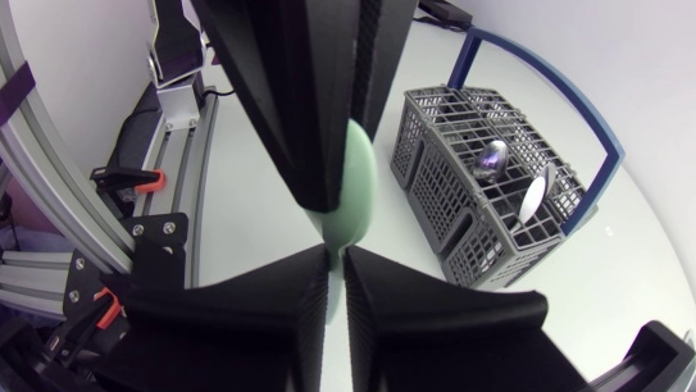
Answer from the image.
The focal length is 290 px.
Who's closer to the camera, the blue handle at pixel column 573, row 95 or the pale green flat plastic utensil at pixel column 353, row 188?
The pale green flat plastic utensil
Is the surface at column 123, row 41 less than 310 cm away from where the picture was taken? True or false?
True
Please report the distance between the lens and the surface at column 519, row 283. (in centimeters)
Approximately 30 cm
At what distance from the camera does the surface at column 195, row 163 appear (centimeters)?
Approximately 33 cm
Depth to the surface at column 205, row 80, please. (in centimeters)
Approximately 53 cm
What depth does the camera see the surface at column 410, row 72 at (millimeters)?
Approximately 599 mm
